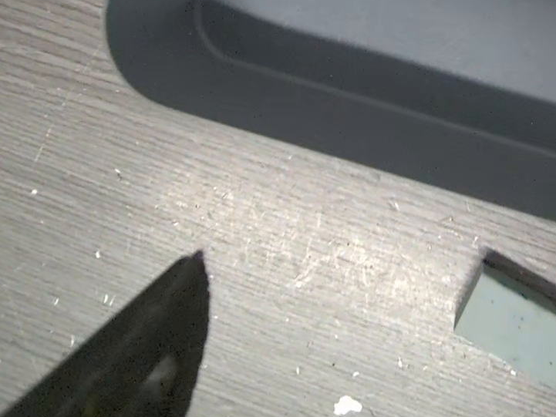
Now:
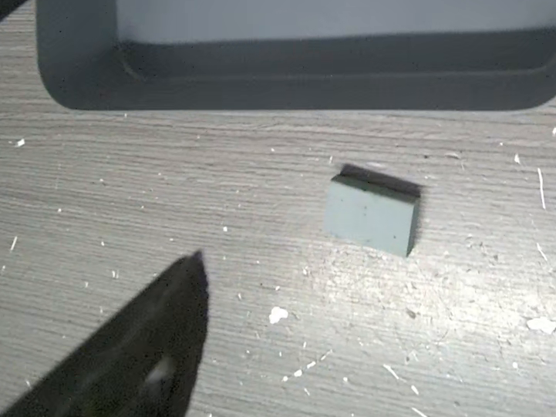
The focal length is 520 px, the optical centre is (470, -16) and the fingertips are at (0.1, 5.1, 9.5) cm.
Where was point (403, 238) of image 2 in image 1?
out of view
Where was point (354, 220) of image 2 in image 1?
[503, 330]
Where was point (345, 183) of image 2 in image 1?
[501, 281]
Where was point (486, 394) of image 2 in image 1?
out of view
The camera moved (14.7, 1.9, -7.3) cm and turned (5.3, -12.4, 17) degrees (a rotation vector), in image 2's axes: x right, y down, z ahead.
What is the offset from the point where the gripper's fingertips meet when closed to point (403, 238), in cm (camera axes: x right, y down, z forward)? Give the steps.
Match in image 1: out of view, so can't triangulate
Depth ≈ 24.4 cm
Right of the camera ≈ -3.1 cm
Down from the camera ≈ 11.1 cm
Offset = (right, down, depth) - fingertips = (-3.1, 11.1, 24.4) - (0.1, 5.1, 9.5) = (-3.2, 6.0, 14.9) cm
Would closing now pinch that exact spot? no
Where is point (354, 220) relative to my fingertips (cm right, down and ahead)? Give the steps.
Match in image 1: (503, 330)
Lens distortion: small
Corrected for the turn = (503, 330) rotated by (-5.3, 12.4, -17) degrees = (748, 382)
Parallax in x = 748 - 354 = 394 px
Pixels from centre = 748 - 470 = 278 px
Depth = (focal length × move right - pixels from centre × move ahead) / parallax = (520 × 14.7 - 278 × (-7.3)) / 394 = (7644 - (-2029.4)) / 394 = 9673.4 / 394 = 24.6 cm
Right of the camera ≈ -5.5 cm
Down from the camera ≈ 10.4 cm
Offset = (right, down, depth) - fingertips = (-5.5, 10.4, 24.6) - (0.1, 5.1, 9.5) = (-5.6, 5.3, 15.1) cm
Would closing now pinch that exact spot? no
